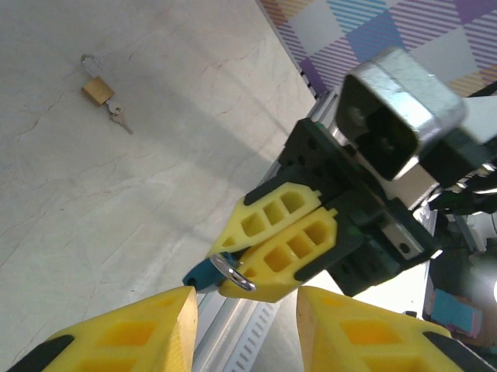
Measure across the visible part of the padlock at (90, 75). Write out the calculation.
Real size ≈ 5.3 cm
Opposite edges: (81, 57), (103, 102)
Size in pixels = √((103 − 81)² + (102 − 57)²) = 50 px
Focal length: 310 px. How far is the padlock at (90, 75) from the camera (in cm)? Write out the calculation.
Distance = focal length × real size ÷ size in pixels = 310 × 5.3 ÷ 50 = 32.9 cm
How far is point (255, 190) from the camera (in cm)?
15.9
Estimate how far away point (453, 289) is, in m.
3.047
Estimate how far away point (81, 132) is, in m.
0.316
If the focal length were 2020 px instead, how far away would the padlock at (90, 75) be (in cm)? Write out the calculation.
Distance = focal length × real size ÷ size in pixels = 2020 × 5.3 ÷ 50 = 214.1 cm
